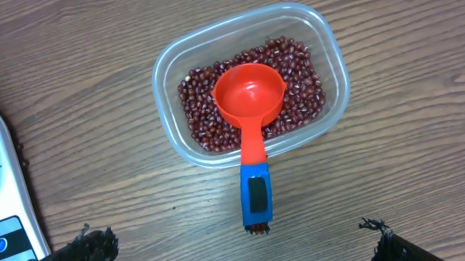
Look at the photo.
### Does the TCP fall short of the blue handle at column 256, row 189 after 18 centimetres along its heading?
no

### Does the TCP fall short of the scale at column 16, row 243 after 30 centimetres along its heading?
no

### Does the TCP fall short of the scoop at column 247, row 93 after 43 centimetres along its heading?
no

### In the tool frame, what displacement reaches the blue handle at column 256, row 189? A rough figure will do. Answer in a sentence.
The TCP reaches the blue handle at column 256, row 189 after a tool-frame translation of 1 centimetre to the right, 4 centimetres down and 10 centimetres forward.

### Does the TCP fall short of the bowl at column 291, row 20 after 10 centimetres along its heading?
yes

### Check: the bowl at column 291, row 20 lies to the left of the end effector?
no

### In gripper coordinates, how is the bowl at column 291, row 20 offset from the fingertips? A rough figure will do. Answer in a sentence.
In the end effector's own frame, reaching the bowl at column 291, row 20 takes a move of 4 centimetres to the right, 8 centimetres up and 19 centimetres forward.

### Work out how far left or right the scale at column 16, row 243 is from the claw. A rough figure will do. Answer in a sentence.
The lateral move that lines the hand up with the scale at column 16, row 243 is 24 centimetres to the left.

